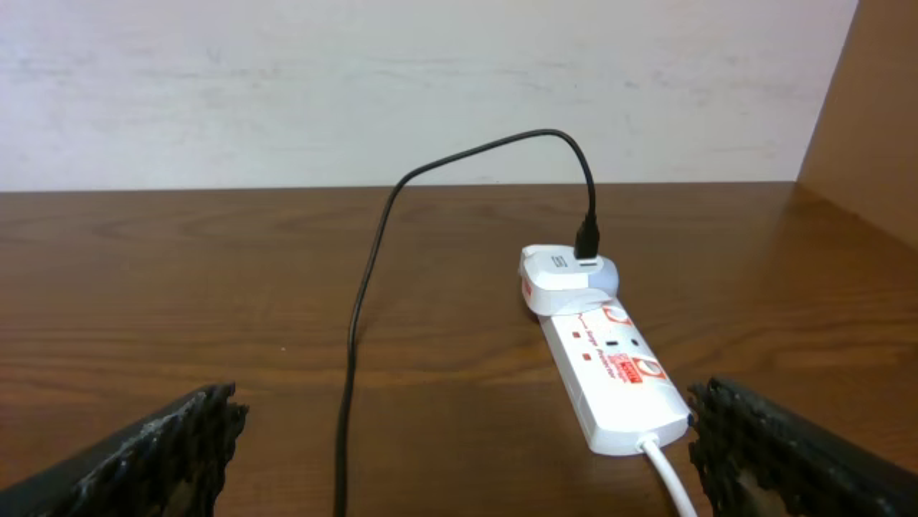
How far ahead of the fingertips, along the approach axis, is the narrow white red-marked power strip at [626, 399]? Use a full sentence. Along where the gripper points, the separation between its tips and the narrow white red-marked power strip at [626, 399] is 14.7 cm.
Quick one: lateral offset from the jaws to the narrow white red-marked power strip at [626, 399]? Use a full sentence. The left-right offset of the narrow white red-marked power strip at [626, 399] with respect to the end effector is 10.2 cm right.
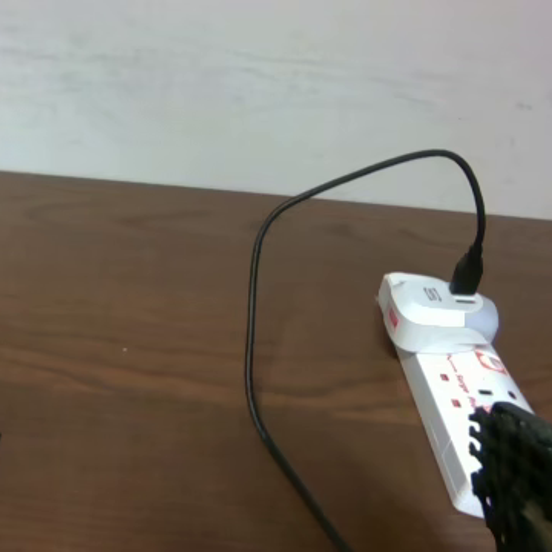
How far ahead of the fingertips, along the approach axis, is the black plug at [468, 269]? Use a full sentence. Along where the gripper points, the separation between its tips and the black plug at [468, 269] is 23.7 cm.
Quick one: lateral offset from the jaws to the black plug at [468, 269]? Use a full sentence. The left-right offset of the black plug at [468, 269] with respect to the end effector is 16.7 cm right.
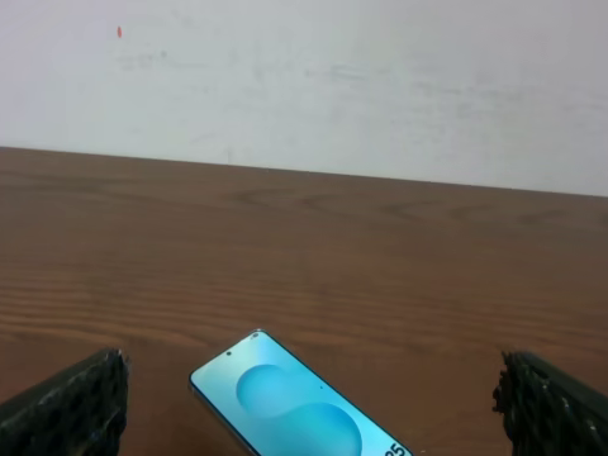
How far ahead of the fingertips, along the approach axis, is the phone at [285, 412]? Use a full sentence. Along where the gripper points, the separation between its tips and the phone at [285, 412] is 11.3 cm.
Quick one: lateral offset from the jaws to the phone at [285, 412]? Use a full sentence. The left-right offset of the phone at [285, 412] with respect to the end effector is 1.7 cm left.
